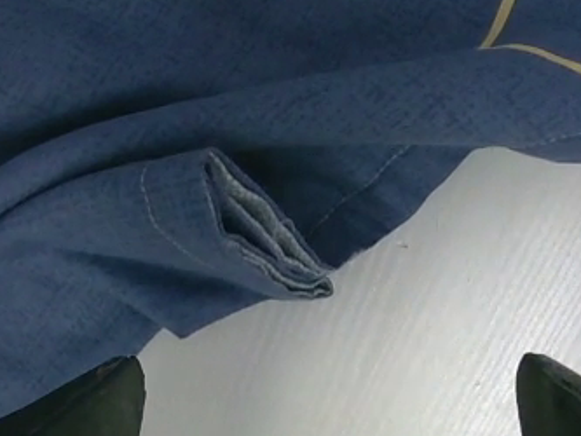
spatial distance the spot at pixel (51,102) to the spot at pixel (88,307) (centimetres): 8.2
the spot at pixel (88,307) depth beyond the spot at pixel (306,257) (centimetres): 4.2
nearer of the spot at pixel (451,122) and the spot at pixel (159,281): spot at pixel (451,122)
the spot at pixel (51,102) z distance from camera (centimetres): 23.2
depth at the spot at pixel (180,86) (centimetres): 24.1
measured depth of the spot at pixel (468,290) (centimetres): 26.0
